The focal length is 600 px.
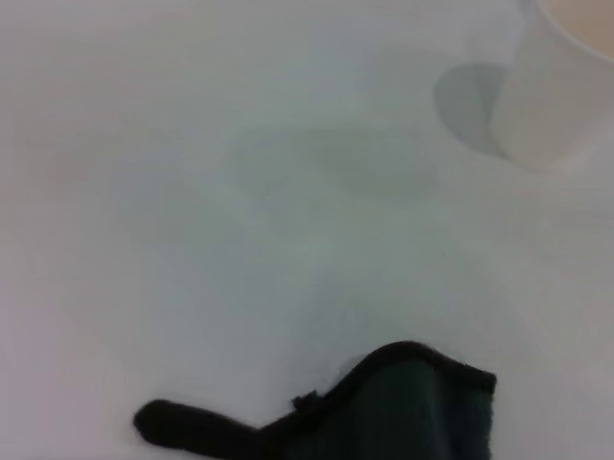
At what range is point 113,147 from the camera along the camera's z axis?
0.914 ft

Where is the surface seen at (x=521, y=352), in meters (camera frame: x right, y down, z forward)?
(0.091, 0.052, 0.257)

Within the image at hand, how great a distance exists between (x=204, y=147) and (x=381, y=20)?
0.145 m

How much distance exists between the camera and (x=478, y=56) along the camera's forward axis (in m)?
0.355

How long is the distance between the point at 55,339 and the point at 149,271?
0.143ft

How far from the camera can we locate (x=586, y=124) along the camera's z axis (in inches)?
10.94

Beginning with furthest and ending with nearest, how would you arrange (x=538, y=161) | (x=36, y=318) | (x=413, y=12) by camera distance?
1. (x=413, y=12)
2. (x=538, y=161)
3. (x=36, y=318)

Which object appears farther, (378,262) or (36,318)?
(378,262)

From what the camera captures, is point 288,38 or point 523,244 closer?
point 523,244

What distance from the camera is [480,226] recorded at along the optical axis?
289 millimetres

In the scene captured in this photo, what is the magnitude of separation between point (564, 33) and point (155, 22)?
20.5cm

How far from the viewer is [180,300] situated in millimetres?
244

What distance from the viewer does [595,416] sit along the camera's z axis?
9.71 inches

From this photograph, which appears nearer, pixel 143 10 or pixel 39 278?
pixel 39 278

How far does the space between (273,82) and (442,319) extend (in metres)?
0.152

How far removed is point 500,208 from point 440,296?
0.205 ft

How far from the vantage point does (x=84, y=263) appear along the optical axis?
246mm

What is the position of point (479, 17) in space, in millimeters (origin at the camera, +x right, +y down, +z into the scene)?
(106, -132, 375)

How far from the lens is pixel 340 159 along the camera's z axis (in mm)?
297

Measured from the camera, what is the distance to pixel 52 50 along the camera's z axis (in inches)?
11.97

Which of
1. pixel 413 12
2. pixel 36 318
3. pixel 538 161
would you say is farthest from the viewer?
pixel 413 12

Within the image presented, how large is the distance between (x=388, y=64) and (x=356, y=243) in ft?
0.401

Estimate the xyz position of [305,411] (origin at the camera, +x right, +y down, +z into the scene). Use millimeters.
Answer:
(-1, 67, 221)
